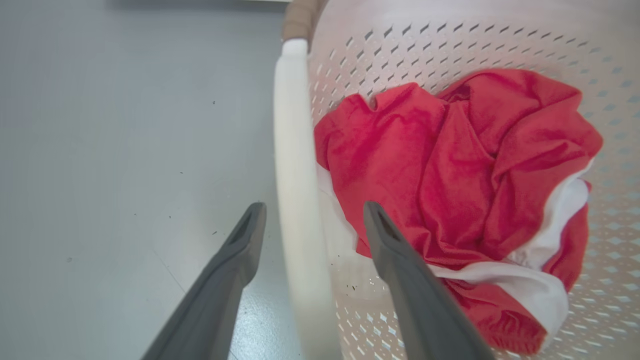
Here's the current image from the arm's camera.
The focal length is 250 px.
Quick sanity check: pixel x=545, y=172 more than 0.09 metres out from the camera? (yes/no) yes
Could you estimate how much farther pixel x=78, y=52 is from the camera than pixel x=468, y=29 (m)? It's 0.060 metres deeper.
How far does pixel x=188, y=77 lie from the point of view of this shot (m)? I'd estimate 0.233 metres.
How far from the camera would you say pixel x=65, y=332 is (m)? About 0.194 metres from the camera.
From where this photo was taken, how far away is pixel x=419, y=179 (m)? 0.205 metres or so.
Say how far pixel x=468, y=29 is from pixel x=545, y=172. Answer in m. My estimate is 0.109 metres.
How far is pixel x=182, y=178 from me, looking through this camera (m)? 0.222 metres.
